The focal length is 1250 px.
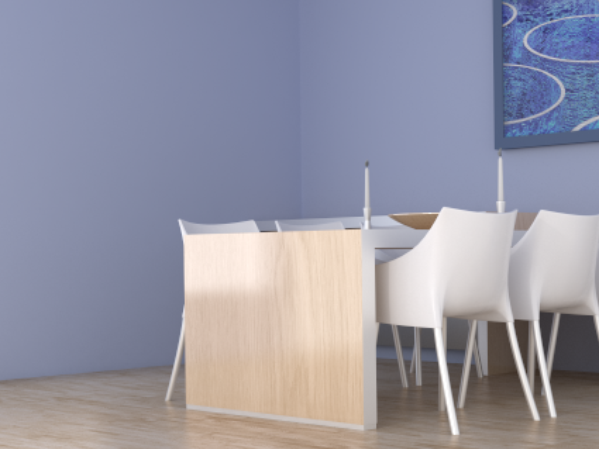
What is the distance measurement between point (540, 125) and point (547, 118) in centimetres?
6

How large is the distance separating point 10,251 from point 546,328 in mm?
2860

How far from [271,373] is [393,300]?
59 cm

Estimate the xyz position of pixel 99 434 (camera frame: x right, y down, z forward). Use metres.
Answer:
(-0.71, 0.75, 4.44)

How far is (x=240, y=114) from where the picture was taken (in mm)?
7677

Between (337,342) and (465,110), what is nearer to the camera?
(337,342)

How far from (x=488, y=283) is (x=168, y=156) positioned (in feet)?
10.4

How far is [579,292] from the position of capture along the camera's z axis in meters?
4.99

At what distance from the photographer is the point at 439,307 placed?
4.41m

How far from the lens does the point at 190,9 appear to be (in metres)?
7.43

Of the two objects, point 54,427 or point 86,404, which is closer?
point 54,427

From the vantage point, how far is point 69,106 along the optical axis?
22.4ft

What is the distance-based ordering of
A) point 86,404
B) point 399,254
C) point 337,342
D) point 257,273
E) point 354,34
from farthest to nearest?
point 354,34, point 399,254, point 86,404, point 257,273, point 337,342

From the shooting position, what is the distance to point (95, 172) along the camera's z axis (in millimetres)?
6923

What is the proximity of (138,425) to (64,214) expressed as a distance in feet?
7.78

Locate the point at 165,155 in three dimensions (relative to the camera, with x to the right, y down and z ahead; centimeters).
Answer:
(-77, -40, 726)

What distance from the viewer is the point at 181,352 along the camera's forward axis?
5.42 meters

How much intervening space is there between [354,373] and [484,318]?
62 cm

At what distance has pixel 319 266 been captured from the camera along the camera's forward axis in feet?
15.1

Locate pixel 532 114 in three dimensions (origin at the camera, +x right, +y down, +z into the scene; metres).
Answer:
(1.24, -0.59, 6.66)

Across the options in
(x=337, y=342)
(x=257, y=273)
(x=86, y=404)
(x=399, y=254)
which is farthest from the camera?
(x=399, y=254)

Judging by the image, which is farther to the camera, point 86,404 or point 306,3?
point 306,3

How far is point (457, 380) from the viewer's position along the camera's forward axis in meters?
6.11
